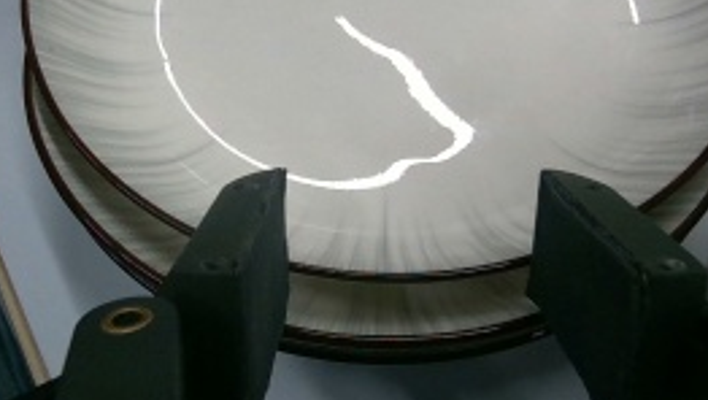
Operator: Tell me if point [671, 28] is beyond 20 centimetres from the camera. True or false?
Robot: false
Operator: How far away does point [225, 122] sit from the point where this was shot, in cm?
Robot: 15.7 centimetres
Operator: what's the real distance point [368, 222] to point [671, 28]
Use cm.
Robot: 9.5 centimetres
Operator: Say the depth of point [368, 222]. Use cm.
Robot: 14.0 centimetres
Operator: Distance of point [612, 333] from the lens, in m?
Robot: 0.071 metres
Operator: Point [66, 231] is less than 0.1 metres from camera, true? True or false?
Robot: false
